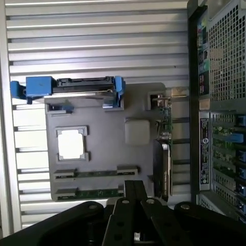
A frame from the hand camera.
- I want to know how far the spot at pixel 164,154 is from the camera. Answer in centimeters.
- 29.6 cm.
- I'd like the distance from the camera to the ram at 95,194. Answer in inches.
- 14.1 in.
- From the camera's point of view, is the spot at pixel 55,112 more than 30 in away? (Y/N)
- N.
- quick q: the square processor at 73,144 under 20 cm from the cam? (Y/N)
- N.
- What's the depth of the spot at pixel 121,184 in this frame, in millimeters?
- 366 mm.
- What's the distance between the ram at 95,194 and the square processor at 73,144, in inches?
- 3.9 in.
